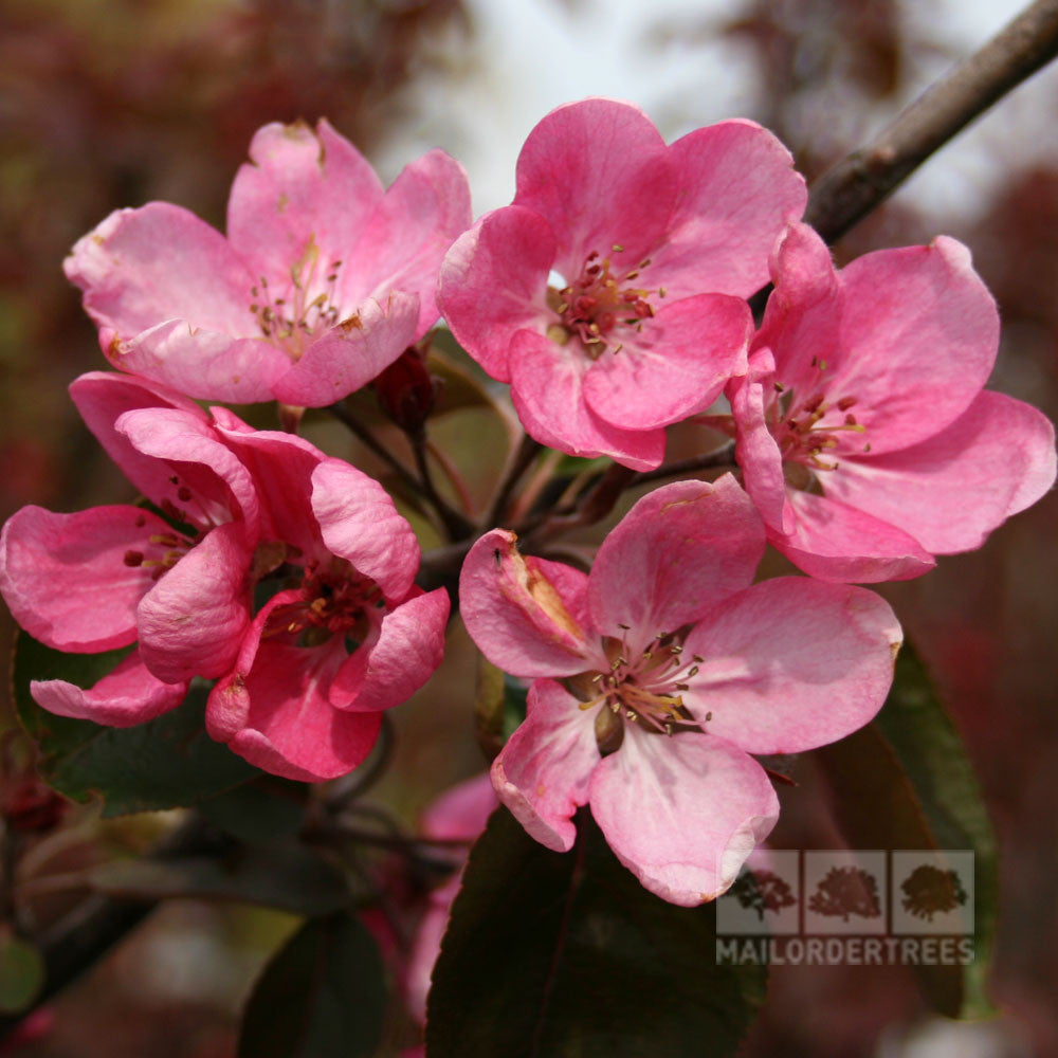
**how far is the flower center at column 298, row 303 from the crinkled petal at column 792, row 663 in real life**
Roughly 6.9 cm.

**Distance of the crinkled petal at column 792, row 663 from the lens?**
Roughly 15.3 cm.

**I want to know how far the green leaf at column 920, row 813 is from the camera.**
Roughly 17.6 cm.

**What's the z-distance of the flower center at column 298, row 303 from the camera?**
Roughly 17.8 cm.

